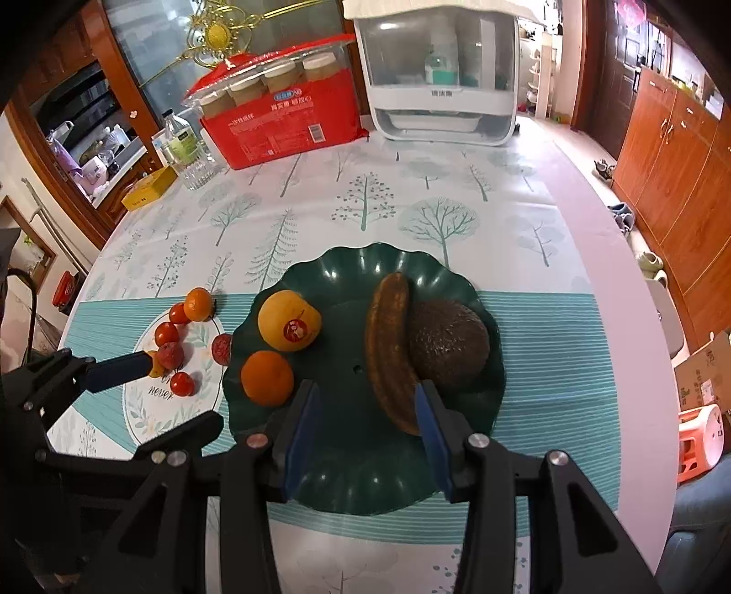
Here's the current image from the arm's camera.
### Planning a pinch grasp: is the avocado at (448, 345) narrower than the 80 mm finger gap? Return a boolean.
true

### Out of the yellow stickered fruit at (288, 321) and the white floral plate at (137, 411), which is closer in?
the yellow stickered fruit

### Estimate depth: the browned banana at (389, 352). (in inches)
8.0 in

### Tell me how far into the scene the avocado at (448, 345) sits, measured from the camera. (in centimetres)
18.3 cm

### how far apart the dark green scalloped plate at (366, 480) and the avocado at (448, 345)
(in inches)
4.6 in

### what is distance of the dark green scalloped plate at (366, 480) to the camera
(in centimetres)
18.1 cm

